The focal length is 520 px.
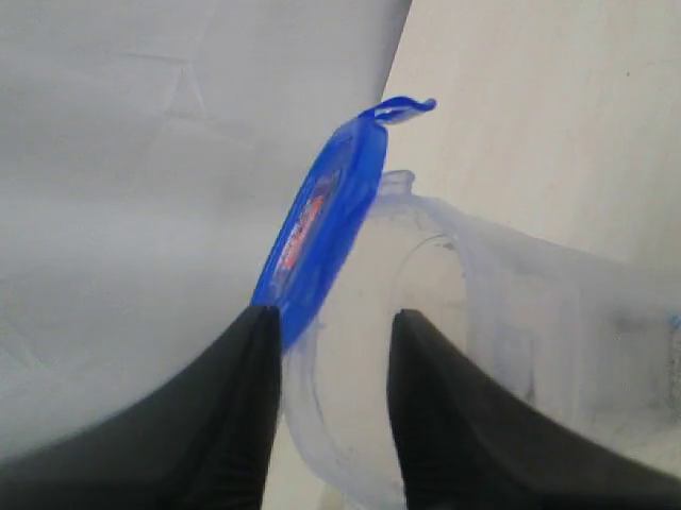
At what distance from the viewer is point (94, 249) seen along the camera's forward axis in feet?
1.477

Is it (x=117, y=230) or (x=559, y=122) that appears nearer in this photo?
(x=559, y=122)

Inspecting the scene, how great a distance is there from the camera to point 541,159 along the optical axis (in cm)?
32.1

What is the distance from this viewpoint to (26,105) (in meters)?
0.412

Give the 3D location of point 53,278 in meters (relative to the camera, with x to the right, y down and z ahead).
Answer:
(-0.238, 0.040, 0.443)

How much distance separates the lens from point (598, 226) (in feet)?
0.907

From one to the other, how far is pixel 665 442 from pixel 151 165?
1.332 ft

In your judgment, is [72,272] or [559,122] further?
[72,272]

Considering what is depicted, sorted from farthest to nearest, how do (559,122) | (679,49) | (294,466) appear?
(294,466) > (559,122) > (679,49)

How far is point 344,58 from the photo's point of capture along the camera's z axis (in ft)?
1.640

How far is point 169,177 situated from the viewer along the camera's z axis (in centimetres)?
46.1

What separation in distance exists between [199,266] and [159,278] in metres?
0.037

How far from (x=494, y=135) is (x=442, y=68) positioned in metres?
0.102

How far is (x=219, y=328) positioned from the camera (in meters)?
0.505

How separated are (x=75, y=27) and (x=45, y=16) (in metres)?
0.021

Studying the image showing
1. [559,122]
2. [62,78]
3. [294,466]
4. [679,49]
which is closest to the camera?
[679,49]

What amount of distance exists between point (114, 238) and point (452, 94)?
0.308 m

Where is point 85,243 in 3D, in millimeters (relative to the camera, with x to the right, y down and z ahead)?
(-214, 11, 447)

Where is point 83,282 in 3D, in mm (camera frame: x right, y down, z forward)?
(-218, 43, 452)

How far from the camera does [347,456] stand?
0.446 meters

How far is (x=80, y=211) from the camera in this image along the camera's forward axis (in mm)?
441

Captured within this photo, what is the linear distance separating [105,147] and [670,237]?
404mm

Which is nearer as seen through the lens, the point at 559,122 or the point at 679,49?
the point at 679,49
